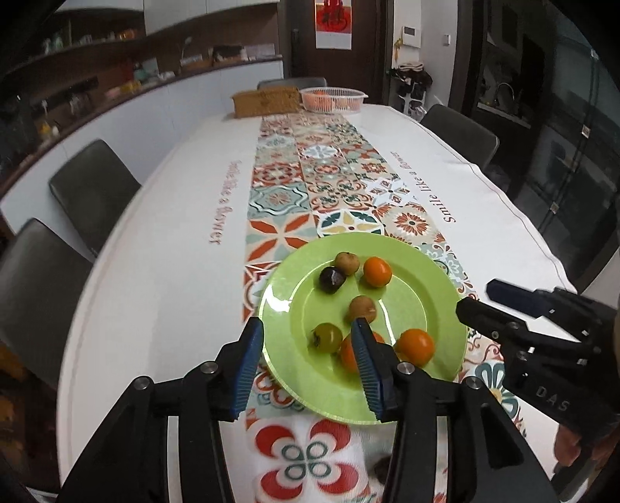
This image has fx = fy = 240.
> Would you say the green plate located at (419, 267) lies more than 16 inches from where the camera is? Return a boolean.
false
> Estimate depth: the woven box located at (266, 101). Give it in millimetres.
~734 millimetres
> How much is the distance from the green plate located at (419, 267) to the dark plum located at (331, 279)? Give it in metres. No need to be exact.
~0.11 metres
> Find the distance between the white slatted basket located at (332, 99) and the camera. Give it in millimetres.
~720 millimetres
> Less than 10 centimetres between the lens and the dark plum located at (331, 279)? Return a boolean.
false
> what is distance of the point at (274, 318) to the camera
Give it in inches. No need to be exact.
~9 inches
